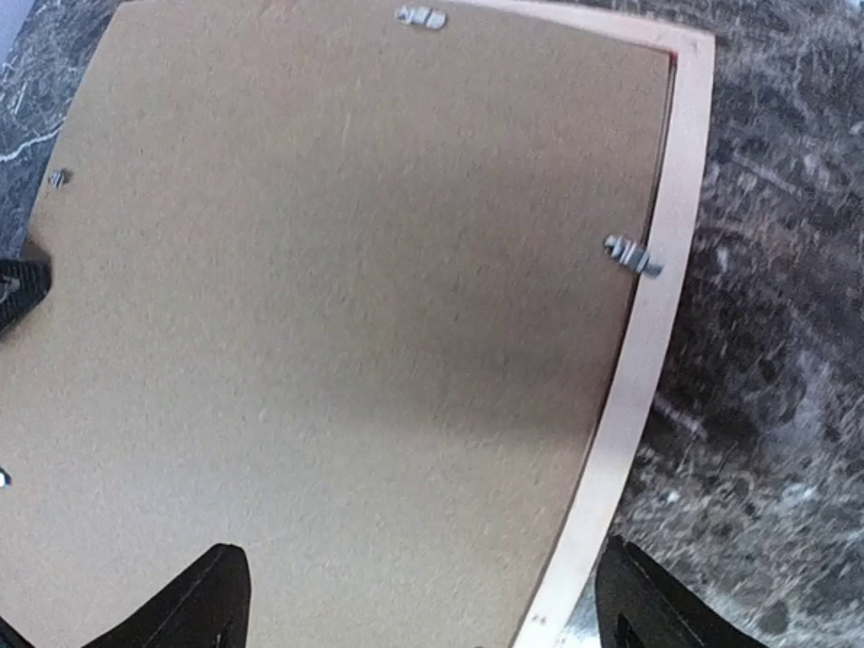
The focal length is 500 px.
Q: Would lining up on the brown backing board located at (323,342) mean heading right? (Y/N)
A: N
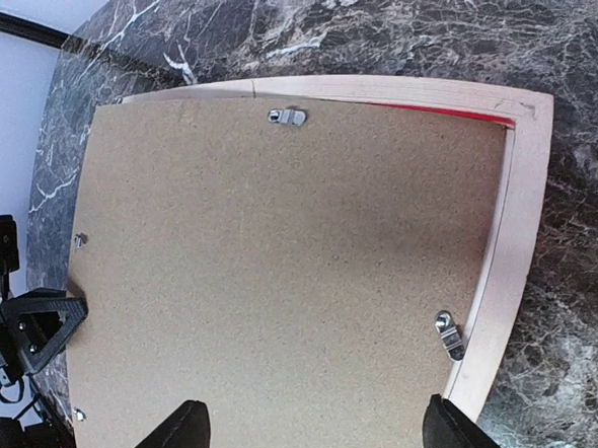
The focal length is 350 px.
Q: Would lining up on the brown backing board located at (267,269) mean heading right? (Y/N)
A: N
